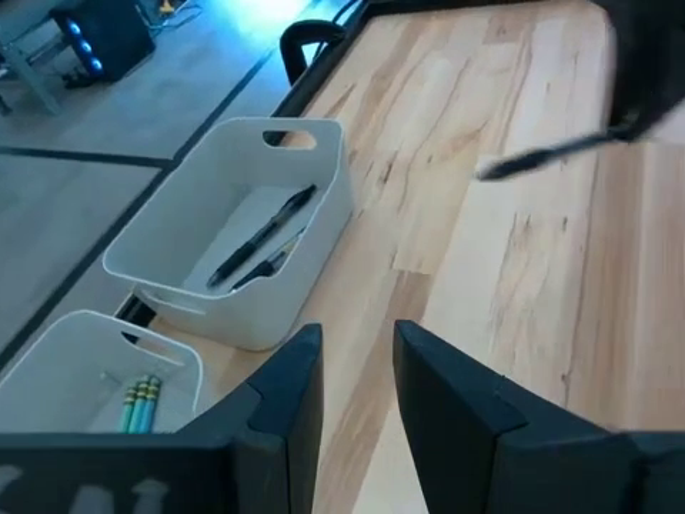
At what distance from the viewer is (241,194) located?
0.479 meters

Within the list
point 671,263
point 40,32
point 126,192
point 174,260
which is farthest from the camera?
point 40,32

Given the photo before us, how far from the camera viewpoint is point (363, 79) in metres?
0.597

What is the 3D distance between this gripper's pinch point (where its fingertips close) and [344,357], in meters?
0.232

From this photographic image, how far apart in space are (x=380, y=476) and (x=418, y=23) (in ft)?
1.998

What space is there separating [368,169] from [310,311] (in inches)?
6.93

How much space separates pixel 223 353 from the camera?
360 millimetres

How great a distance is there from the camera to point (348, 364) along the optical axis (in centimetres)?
33.2

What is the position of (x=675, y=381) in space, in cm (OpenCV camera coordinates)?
(19.3, 7.3, 27.8)

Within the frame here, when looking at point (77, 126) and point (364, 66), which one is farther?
point (77, 126)

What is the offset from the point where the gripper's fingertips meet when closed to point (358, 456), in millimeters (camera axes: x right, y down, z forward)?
(7, 104, 178)

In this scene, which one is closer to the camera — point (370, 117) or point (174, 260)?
point (174, 260)

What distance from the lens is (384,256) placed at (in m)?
0.392

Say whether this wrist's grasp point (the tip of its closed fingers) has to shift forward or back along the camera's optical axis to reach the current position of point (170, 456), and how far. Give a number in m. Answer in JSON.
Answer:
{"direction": "back", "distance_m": 0.075}

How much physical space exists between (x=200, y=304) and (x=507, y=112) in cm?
36.5

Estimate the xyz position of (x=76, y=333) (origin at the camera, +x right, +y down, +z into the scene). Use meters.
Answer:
(-0.186, 0.053, 0.309)

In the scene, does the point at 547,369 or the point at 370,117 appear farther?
the point at 370,117

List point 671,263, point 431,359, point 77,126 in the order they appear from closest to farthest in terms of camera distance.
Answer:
1. point 431,359
2. point 671,263
3. point 77,126

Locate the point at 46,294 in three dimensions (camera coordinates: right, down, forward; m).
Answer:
(-1.192, 0.153, 1.772)

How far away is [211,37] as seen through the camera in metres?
3.213

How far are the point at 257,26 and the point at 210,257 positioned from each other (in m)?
3.186

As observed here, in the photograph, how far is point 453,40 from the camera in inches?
24.03

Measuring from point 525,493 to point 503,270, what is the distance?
0.320m

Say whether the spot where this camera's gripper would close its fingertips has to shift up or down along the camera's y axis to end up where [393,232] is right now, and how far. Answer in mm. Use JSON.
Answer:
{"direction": "up", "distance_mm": 42}

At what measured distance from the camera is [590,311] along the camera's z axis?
0.319 m

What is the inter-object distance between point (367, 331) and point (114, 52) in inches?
135.95

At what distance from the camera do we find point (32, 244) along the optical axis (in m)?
2.030
